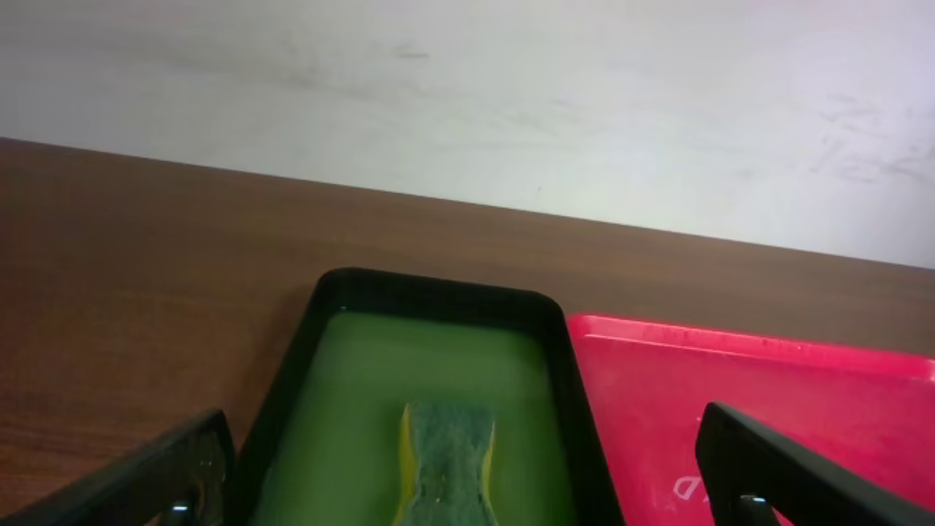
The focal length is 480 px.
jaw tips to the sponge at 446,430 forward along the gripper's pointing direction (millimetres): 130
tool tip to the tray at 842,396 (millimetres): 449
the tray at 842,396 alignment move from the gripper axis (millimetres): 319 right / 206 down
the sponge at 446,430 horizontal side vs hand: left
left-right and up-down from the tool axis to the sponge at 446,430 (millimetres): 13 left / 131 down
